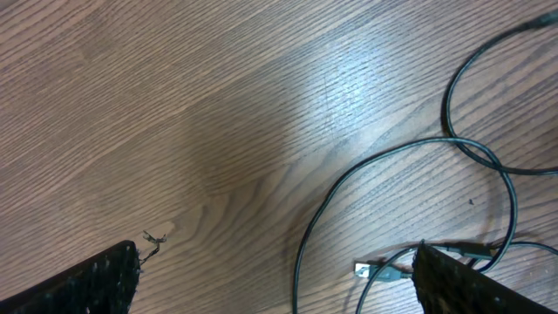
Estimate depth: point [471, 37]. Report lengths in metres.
The depth is 0.235m.
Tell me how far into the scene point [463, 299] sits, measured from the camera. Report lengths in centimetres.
It's about 7.1cm away.
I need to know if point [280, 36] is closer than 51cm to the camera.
yes
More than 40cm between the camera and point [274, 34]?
no
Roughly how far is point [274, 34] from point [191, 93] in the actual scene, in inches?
approx 3.7in
